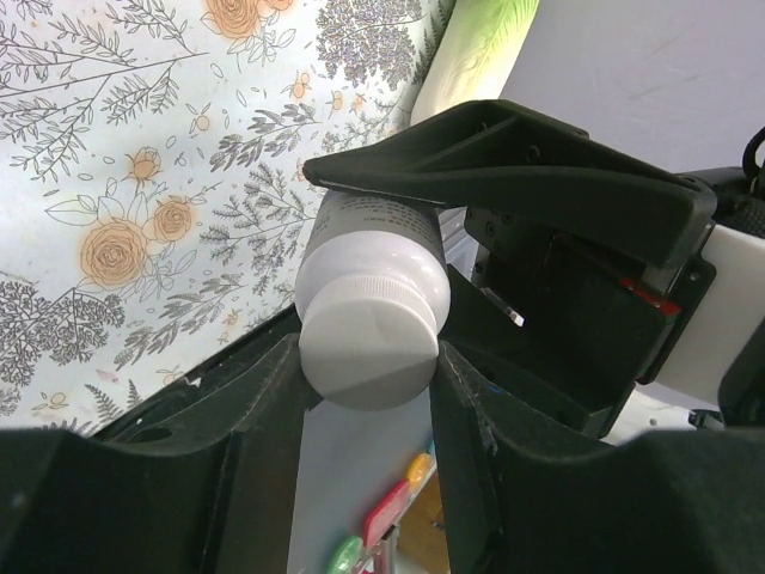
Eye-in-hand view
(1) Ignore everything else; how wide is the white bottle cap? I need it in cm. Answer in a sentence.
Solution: The white bottle cap is roughly 3.7 centimetres across.
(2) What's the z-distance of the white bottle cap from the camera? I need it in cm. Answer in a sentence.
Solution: The depth of the white bottle cap is 12.4 centimetres.
